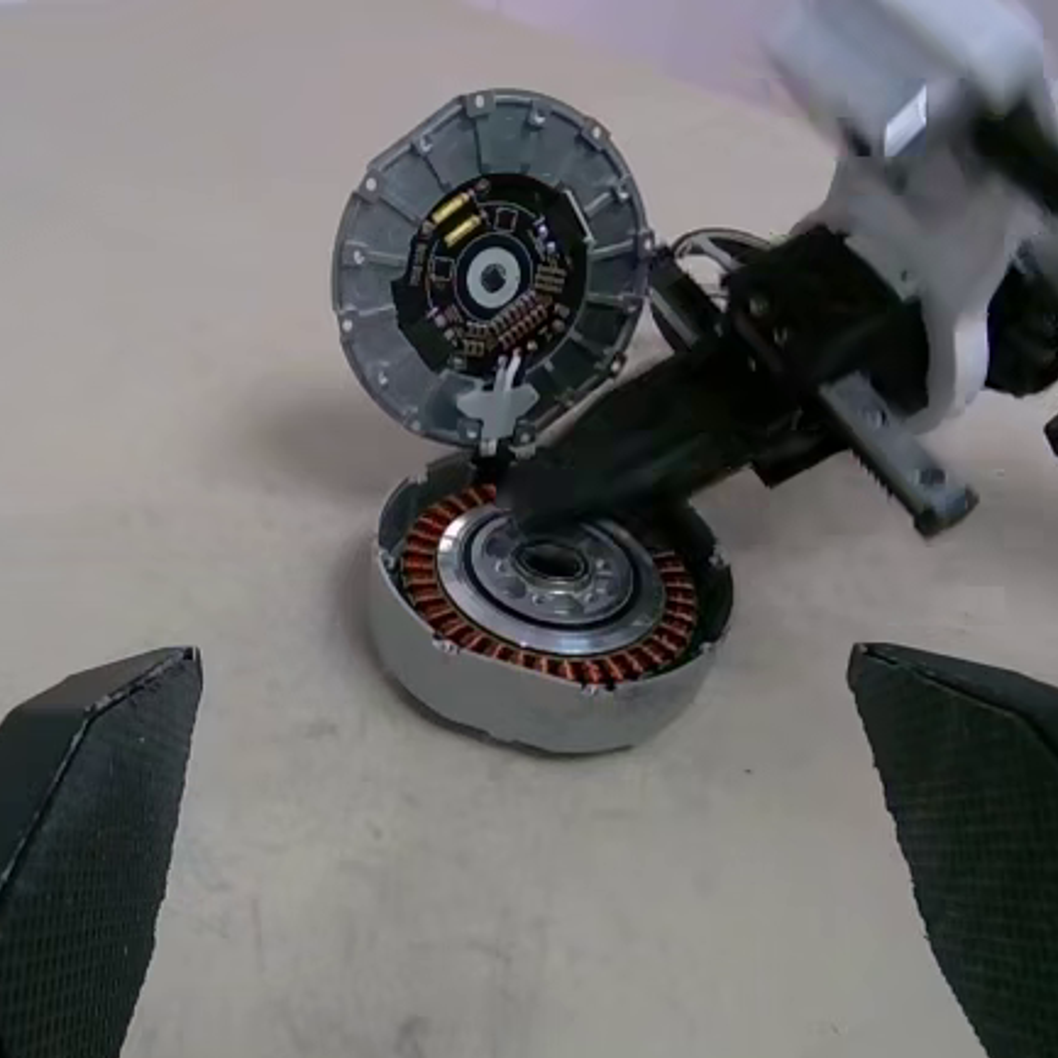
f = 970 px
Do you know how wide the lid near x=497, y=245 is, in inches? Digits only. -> 3.0
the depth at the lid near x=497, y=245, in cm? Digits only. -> 21.6
